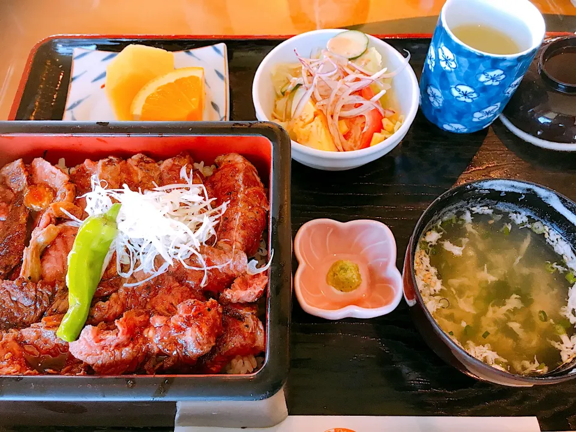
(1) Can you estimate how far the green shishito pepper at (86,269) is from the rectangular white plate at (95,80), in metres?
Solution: 0.193
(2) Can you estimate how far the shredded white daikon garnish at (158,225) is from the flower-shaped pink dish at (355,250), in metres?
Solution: 0.134
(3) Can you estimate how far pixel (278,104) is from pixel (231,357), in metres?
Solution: 0.191
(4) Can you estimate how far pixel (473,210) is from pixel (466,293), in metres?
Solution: 0.054
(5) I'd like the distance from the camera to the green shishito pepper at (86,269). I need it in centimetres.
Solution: 31.5
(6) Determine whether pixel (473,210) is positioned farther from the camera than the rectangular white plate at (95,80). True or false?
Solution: false
